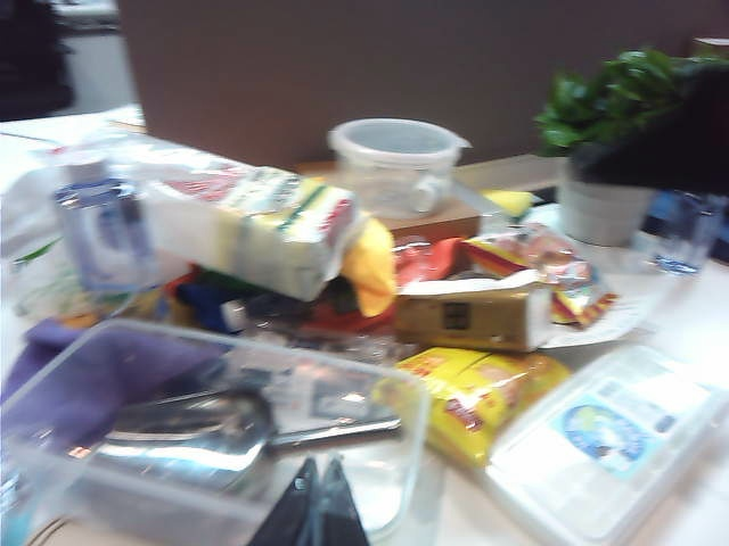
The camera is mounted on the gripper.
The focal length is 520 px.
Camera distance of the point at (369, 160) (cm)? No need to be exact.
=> 59 centimeters
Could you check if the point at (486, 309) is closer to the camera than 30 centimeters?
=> nope
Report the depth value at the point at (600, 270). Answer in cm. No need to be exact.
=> 73 centimeters
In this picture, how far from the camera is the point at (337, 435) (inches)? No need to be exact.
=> 15 inches
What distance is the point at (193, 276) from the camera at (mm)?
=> 568 millimeters
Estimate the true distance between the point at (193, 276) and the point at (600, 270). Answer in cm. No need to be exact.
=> 54 centimeters
